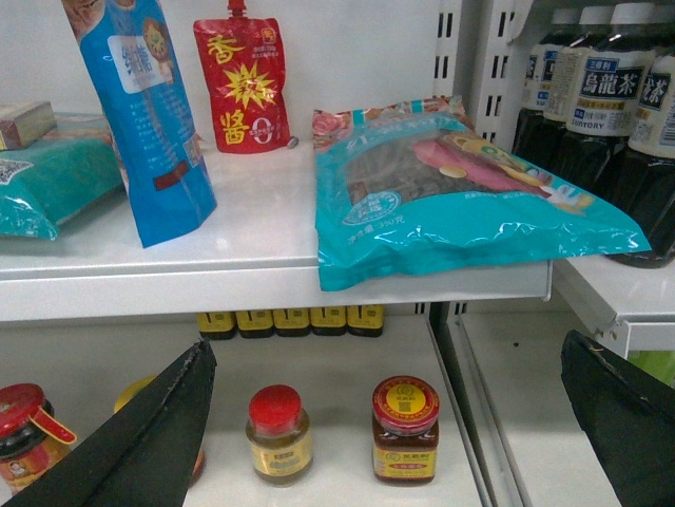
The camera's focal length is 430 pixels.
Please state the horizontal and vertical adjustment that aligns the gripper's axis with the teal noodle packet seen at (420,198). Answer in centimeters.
right 4.3 cm, down 3.9 cm
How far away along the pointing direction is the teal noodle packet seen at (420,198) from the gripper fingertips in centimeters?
roughly 19.9 cm
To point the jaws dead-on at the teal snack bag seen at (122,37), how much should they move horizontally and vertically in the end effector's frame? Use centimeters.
left 14.9 cm, up 5.8 cm
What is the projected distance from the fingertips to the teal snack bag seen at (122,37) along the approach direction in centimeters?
roughly 23.0 cm
